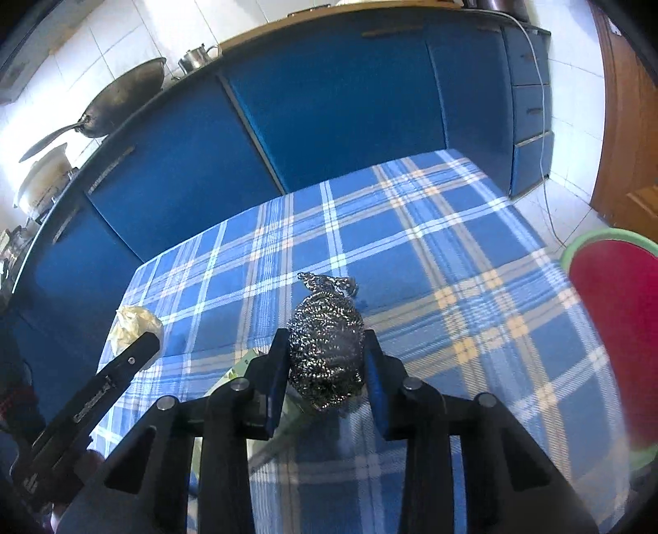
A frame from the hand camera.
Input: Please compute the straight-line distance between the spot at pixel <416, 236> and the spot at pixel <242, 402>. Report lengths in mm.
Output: 175 mm.
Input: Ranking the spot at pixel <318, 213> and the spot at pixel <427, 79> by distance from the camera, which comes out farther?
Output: The spot at pixel <427, 79>.
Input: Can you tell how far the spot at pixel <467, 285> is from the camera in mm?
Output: 150 mm.
